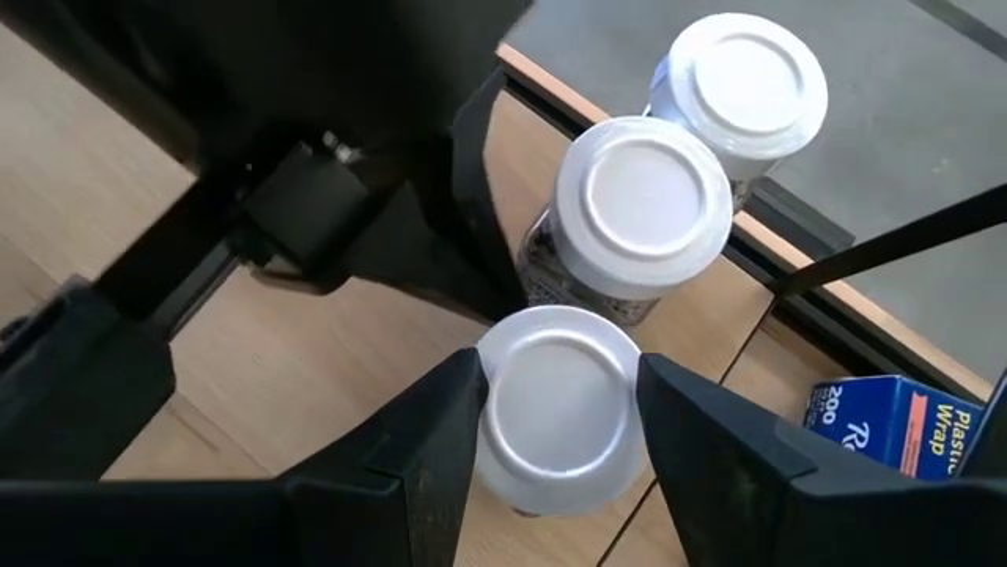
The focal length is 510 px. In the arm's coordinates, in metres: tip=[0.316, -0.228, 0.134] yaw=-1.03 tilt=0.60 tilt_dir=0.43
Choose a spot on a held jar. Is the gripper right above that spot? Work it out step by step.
Held jar: pixel (560, 405)
Going straight down, the gripper lands at: (561, 372)
Gap right in the picture: about -0.001 m
Gap up in the picture: about -0.007 m
Picture right, in the arm's axes = (cos(yaw), sin(yaw)) = (cos(-1.03), sin(-1.03)) = (0.515, -0.857)
Picture up, in the arm's axes = (-sin(yaw), cos(yaw)) = (0.857, 0.515)
Move = gap right * picture right + gap up * picture up = -0.001 * (0.515, -0.857) + (-0.007) * (0.857, 0.515) = (-0.007, -0.003) m
Goal = tip + move = (0.316, -0.228) + (-0.007, -0.003) = (0.309, -0.231) m
Distance to move = sqrt((-0.007)^2 + (-0.003)^2) = 0.008 m
Lined up (within 0.02 m)? 0.008 < 0.02, so yes
